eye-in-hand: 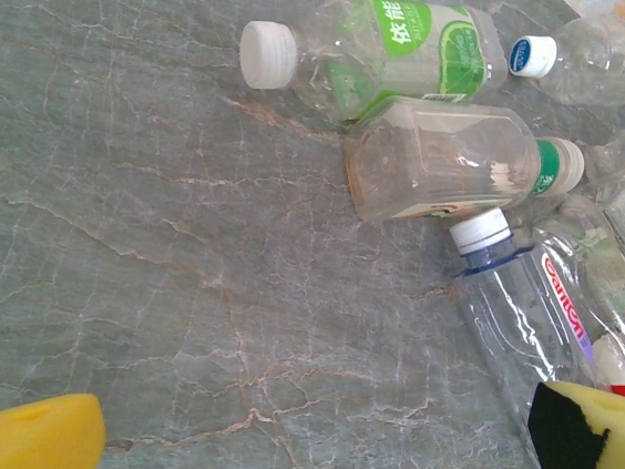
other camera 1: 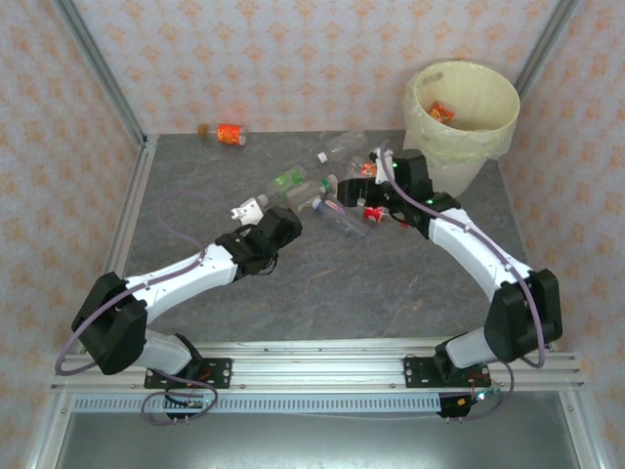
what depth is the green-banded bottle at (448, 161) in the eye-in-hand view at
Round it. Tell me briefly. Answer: Close to 22cm.
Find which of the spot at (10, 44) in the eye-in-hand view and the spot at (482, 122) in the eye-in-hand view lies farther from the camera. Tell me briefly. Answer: My answer is the spot at (482, 122) in the eye-in-hand view.
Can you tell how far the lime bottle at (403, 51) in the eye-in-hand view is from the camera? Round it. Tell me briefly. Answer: Its depth is about 23cm.
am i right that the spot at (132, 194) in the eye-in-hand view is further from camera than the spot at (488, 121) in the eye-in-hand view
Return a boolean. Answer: False
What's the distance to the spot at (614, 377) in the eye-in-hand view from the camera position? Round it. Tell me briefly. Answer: About 28cm.
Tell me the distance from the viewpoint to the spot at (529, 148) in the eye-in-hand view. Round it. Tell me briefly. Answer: About 26cm from the camera.
